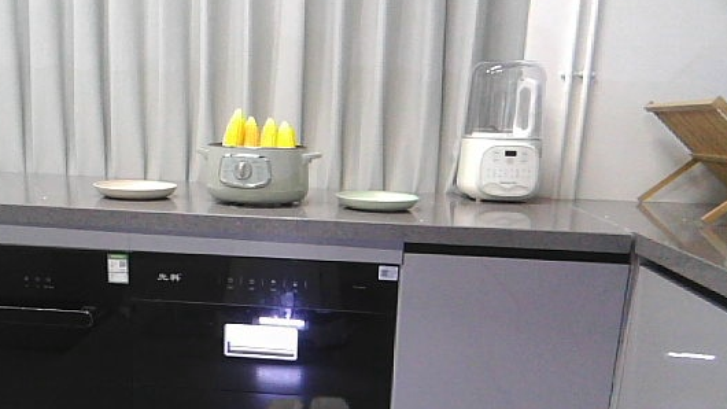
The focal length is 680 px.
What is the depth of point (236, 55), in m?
1.963
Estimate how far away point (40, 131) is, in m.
2.122
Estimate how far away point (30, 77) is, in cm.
208.4
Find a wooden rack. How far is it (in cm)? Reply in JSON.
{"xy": [707, 125], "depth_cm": 165.1}
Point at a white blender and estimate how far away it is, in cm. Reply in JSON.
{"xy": [498, 162], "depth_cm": 177.8}
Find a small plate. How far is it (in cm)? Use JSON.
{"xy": [371, 201], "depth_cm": 154.0}
